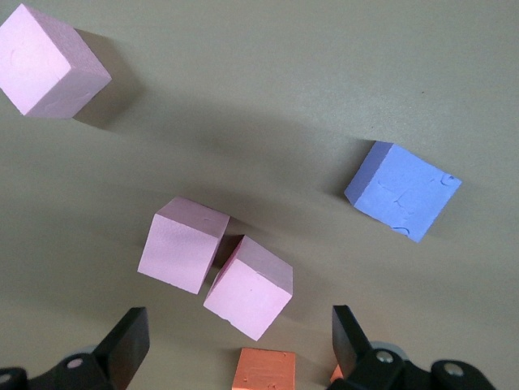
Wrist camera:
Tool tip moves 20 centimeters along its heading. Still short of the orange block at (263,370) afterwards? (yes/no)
No

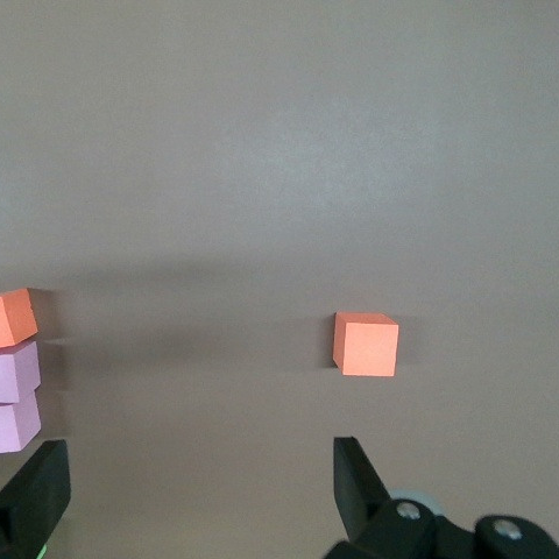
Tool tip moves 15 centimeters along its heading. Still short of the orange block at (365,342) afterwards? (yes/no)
Yes

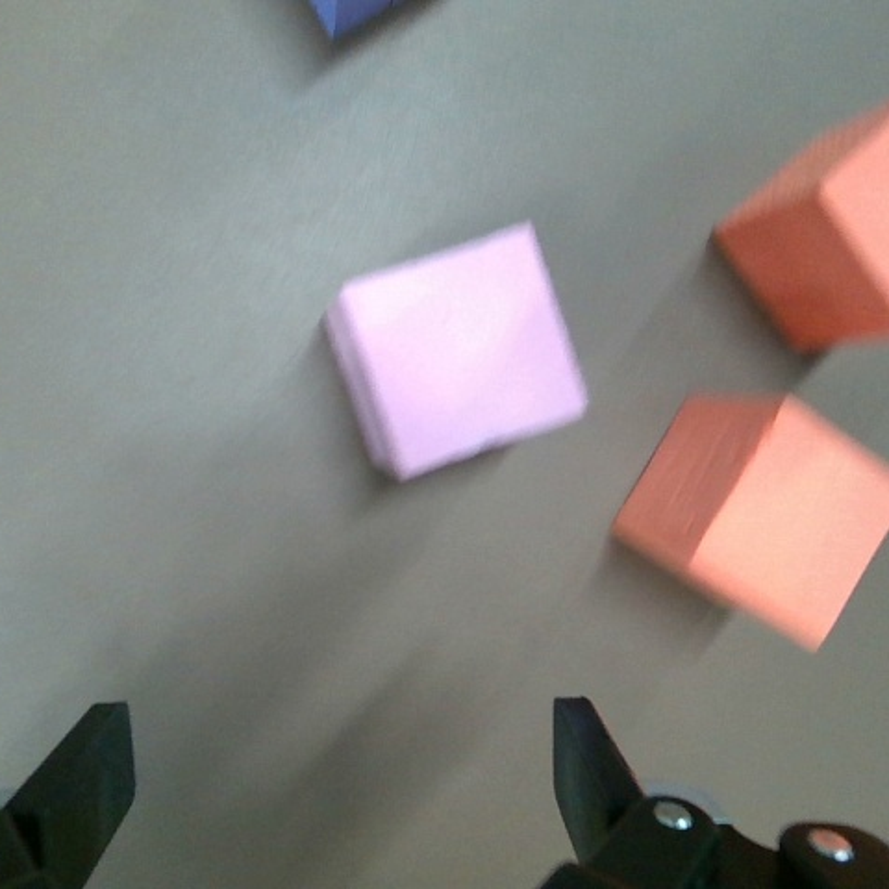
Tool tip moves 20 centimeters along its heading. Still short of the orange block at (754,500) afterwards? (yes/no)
No

